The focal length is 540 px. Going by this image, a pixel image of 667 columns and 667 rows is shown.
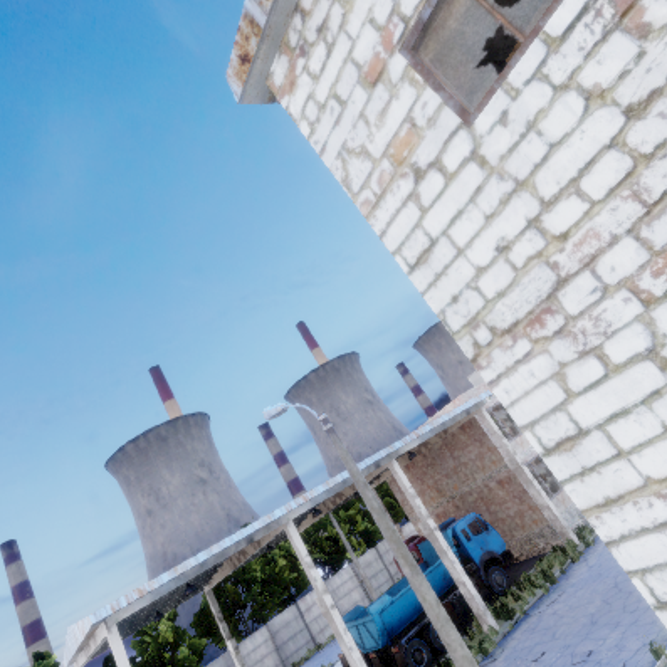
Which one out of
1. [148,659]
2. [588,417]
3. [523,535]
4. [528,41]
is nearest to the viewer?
[528,41]

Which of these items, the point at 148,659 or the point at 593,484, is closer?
the point at 593,484

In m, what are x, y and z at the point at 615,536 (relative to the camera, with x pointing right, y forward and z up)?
(2.20, 4.44, -1.55)

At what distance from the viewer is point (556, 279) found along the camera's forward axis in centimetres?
416

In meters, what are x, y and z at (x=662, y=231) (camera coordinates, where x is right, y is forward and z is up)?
(2.15, 3.51, 0.69)

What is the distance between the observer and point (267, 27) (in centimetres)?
551

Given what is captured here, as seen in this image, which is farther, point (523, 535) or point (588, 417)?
point (523, 535)

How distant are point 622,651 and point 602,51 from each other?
17.2 meters

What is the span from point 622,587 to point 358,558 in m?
33.9

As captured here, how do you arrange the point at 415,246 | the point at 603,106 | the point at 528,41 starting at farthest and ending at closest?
the point at 415,246, the point at 528,41, the point at 603,106

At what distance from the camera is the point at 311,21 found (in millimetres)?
5327

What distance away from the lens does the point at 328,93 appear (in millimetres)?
5436

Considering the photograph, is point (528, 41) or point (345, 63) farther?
point (345, 63)

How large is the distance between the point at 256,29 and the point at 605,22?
12.1ft

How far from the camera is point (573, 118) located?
3.69 m

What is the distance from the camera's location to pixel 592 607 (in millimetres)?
19779

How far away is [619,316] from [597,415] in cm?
83

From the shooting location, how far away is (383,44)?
4.72 metres

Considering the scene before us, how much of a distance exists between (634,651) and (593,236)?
1584 centimetres

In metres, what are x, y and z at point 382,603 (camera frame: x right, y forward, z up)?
(2.08, 24.70, -11.48)

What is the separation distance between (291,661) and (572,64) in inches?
1933

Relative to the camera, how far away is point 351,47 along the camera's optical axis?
5019 mm

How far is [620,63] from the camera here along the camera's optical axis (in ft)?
11.1
